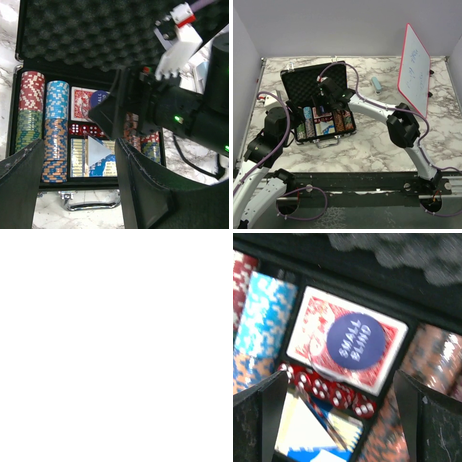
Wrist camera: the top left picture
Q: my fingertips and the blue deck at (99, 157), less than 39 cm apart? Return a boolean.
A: True
